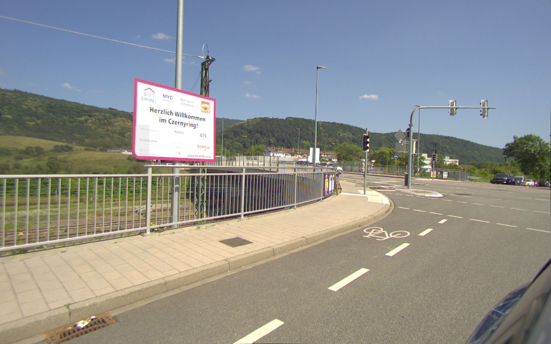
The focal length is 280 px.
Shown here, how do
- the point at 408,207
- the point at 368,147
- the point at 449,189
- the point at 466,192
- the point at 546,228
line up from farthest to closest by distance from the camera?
the point at 449,189 > the point at 466,192 > the point at 368,147 > the point at 408,207 > the point at 546,228

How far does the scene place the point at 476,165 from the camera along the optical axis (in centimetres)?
4620

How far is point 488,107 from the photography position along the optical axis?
20698 mm

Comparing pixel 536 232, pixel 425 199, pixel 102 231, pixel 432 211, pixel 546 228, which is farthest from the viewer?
pixel 102 231

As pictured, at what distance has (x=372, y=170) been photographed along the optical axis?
44462 millimetres

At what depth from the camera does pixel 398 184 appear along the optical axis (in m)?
22.4

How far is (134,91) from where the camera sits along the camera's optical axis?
5.46 m

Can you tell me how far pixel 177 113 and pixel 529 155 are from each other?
9105 centimetres

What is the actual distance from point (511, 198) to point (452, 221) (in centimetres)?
876

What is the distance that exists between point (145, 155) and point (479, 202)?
13160 millimetres

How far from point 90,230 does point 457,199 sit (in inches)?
1503

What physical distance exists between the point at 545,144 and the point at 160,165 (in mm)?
93540

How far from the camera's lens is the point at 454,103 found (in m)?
19.8

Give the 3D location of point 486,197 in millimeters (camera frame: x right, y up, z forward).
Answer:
(10831, -1403, 14355)

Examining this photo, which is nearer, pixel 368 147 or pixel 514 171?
pixel 368 147

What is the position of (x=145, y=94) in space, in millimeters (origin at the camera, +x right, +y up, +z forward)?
(-2489, 1401, 5592)

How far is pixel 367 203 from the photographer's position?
1073 cm

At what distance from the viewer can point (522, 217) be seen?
8843 mm

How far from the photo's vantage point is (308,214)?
8.06m

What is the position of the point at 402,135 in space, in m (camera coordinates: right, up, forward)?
(8.33, 2.05, 18.11)

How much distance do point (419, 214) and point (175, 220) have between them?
39.3 meters

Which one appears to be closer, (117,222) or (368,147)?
(368,147)

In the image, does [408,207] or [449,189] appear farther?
[449,189]
